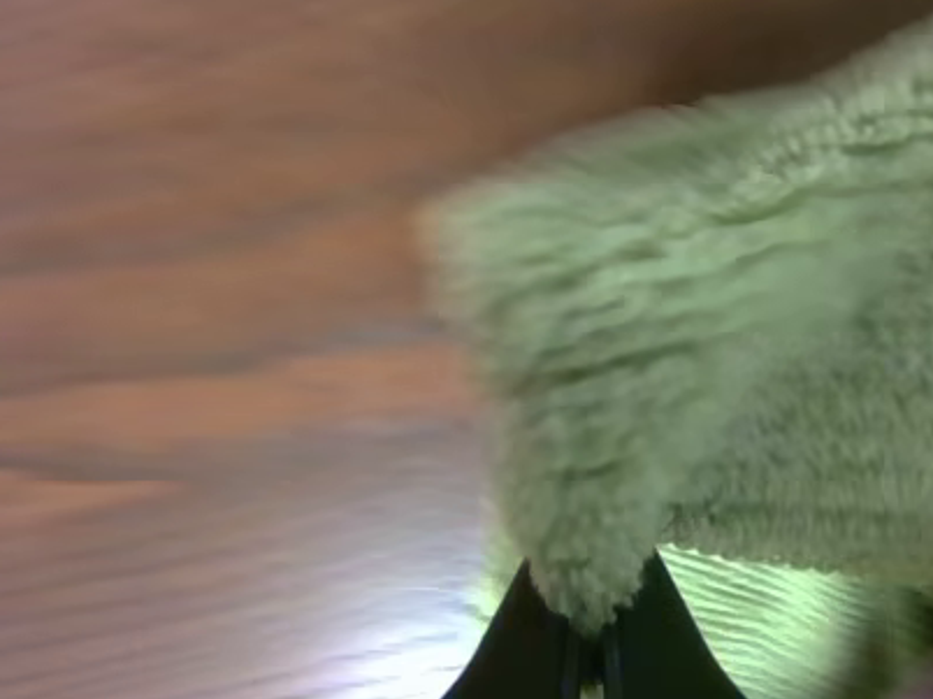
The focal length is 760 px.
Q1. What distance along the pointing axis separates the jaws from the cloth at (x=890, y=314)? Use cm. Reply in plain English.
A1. The forward offset of the cloth at (x=890, y=314) from the gripper's fingertips along the tool axis is 5.6 centimetres.

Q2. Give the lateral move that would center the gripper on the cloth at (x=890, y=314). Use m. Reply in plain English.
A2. For the fingers to line up with the cloth at (x=890, y=314), the hand should shift 0.058 metres to the right.

